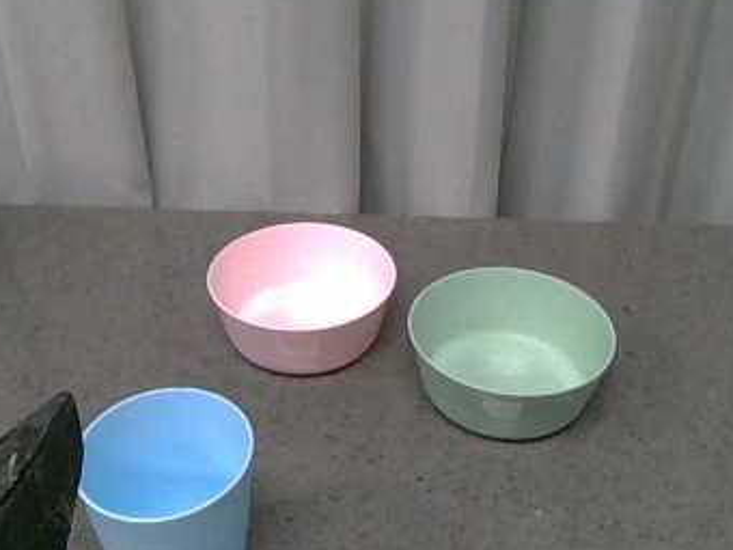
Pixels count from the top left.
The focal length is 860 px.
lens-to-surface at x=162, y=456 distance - 16 inches.
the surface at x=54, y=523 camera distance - 4 inches.
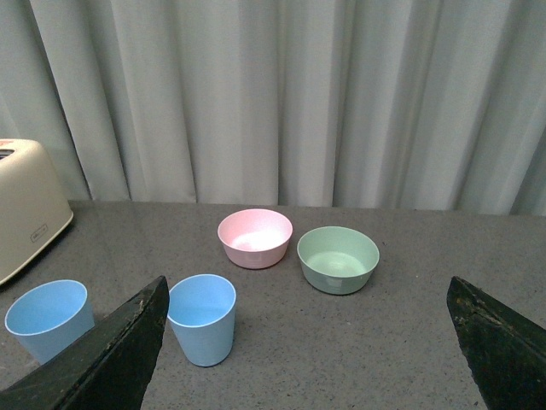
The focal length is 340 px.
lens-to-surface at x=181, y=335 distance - 14 inches.
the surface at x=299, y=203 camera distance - 28 inches.
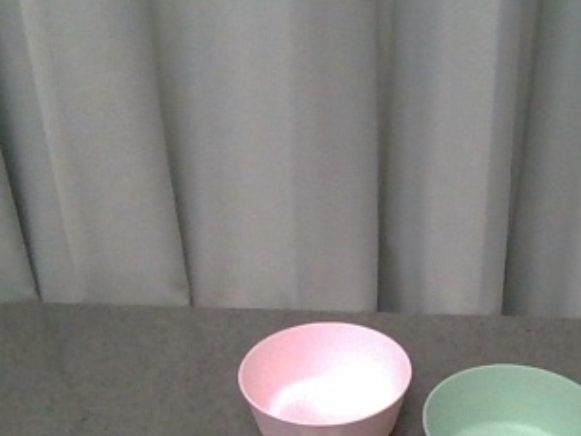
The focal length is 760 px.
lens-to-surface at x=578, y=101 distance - 24 inches.
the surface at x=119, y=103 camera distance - 24 inches.
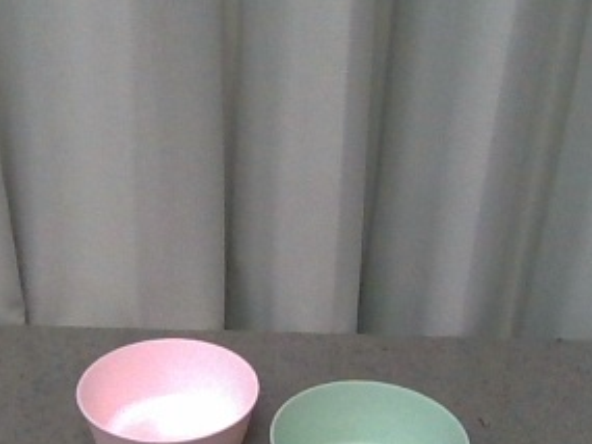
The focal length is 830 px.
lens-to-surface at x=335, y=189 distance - 26 inches.
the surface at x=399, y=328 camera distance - 29 inches.
